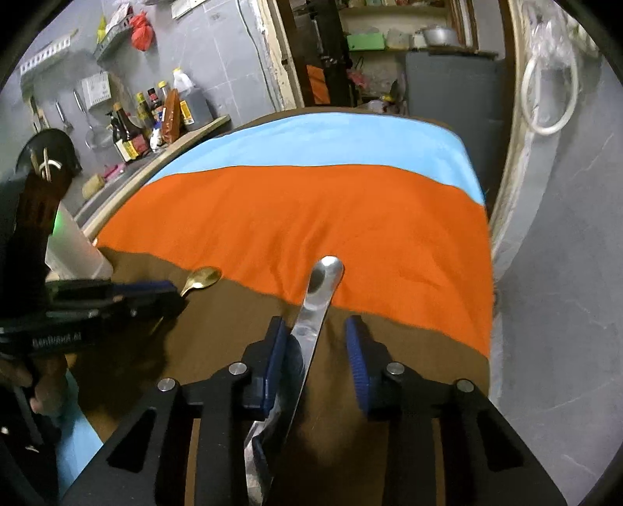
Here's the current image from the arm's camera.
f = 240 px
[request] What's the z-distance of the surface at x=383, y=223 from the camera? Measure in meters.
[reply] Maybe 0.174 meters.
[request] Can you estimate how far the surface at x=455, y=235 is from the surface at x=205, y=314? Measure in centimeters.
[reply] 19.2 centimeters
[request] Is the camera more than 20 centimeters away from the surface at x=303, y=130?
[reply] Yes.
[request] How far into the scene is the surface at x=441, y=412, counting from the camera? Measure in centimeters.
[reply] 6.0 centimeters or so.
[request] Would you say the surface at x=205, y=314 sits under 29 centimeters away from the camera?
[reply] Yes.
